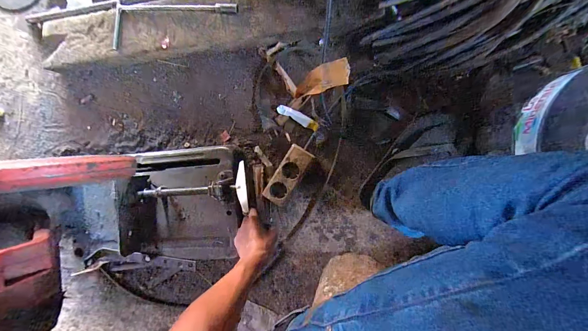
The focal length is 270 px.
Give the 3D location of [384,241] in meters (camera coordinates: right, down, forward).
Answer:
(0.207, 0.173, 0.624)

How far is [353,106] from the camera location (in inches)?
24.74

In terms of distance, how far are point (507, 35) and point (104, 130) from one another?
0.96 metres

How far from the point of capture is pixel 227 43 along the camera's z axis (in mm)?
640

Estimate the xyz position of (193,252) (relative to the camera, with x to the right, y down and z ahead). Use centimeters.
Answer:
(-23.7, 20.4, 64.2)

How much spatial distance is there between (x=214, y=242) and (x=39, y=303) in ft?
0.99

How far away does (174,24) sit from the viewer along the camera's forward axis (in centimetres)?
62.8

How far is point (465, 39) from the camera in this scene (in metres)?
0.52

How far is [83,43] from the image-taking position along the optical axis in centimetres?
68.5

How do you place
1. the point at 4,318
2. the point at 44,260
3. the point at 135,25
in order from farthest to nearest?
the point at 135,25, the point at 4,318, the point at 44,260

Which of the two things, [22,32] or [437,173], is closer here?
[437,173]

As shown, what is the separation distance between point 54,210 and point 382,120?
632 millimetres

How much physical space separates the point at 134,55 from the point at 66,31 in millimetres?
199

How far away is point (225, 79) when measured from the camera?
67.5cm

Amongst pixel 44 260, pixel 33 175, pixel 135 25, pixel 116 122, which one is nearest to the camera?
pixel 44 260

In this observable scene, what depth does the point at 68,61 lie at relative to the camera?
0.70 m

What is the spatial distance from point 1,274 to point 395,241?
0.62m

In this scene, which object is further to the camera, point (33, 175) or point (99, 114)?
point (99, 114)

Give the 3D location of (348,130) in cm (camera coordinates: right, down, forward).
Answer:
(12.5, -8.0, 63.1)

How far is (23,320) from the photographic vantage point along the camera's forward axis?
1.306ft

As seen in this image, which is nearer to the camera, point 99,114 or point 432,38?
point 432,38

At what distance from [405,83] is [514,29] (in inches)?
8.20

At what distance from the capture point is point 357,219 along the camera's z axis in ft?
2.09
